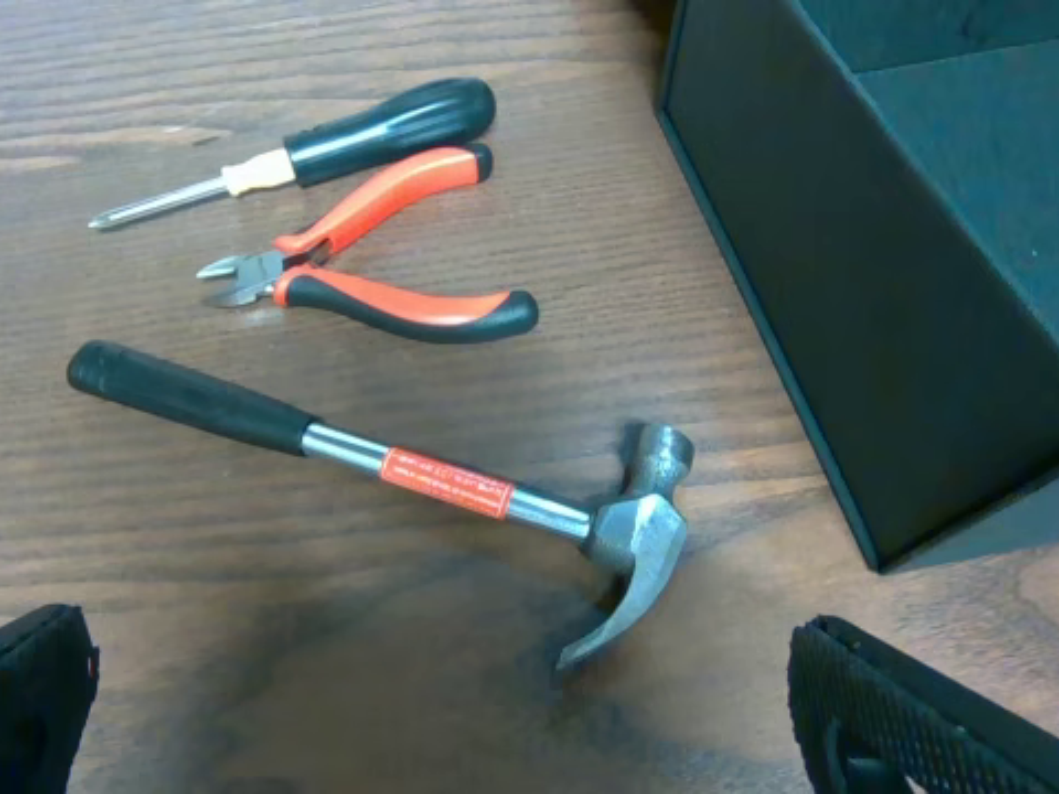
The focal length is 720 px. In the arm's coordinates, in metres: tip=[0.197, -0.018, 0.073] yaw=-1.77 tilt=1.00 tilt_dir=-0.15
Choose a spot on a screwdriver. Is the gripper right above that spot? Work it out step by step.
Screwdriver: pixel (442, 111)
Going straight down, the gripper lands at: (467, 725)
Error right in the picture ≈ -0.005 m
Error up in the picture ≈ 0.196 m
Picture right, in the arm's axes = (cos(yaw), sin(yaw)) = (cos(-1.77), sin(-1.77)) = (-0.198, -0.980)
Picture up, in the arm's axes = (-sin(yaw), cos(yaw)) = (0.980, -0.198)
Move = error right × picture right + error up × picture up = -0.005 × (-0.198, -0.980) + 0.196 × (0.980, -0.198) = (0.193, -0.034) m
Target = tip + move = (0.197, -0.018) + (0.193, -0.034) = (0.390, -0.052) m
Distance to move = √(0.193² + (-0.034)²) = 0.196 m
Lined up (within 0.02 m)? 0.196 ≥ 0.02, so no
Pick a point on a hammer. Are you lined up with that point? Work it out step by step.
Hammer: pixel (627, 532)
Going straight down, the gripper lands at: (467, 725)
Error right in the picture ≈ 0.041 m
Error up in the picture ≈ 0.041 m
Picture right, in the arm's axes = (cos(yaw), sin(yaw)) = (cos(-1.77), sin(-1.77)) = (-0.198, -0.980)
Picture up, in the arm's axes = (-sin(yaw), cos(yaw)) = (0.980, -0.198)
Move = error right × picture right + error up × picture up = 0.041 × (-0.198, -0.980) + 0.041 × (0.980, -0.198) = (0.032, -0.048) m
Target = tip + move = (0.197, -0.018) + (0.032, -0.048) = (0.229, -0.066) m
Distance to move = √(0.032² + (-0.048)²) = 0.058 m
Lined up (within 0.02 m)? 0.058 ≥ 0.02, so no
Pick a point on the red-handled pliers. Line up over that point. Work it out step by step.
Red-handled pliers: pixel (285, 274)
Going straight down, the gripper lands at: (467, 725)
Error right in the picture ≈ -0.055 m
Error up in the picture ≈ 0.130 m
Picture right, in the arm's axes = (cos(yaw), sin(yaw)) = (cos(-1.77), sin(-1.77)) = (-0.198, -0.980)
Picture up, in the arm's axes = (-sin(yaw), cos(yaw)) = (0.980, -0.198)
Move = error right × picture right + error up × picture up = -0.055 × (-0.198, -0.980) + 0.130 × (0.980, -0.198) = (0.138, 0.028) m
Target = tip + move = (0.197, -0.018) + (0.138, 0.028) = (0.335, 0.010) m
Distance to move = √(0.138² + 0.028²) = 0.141 m
Lined up already (within 0.02 m)? 0.141 ≥ 0.02, so no
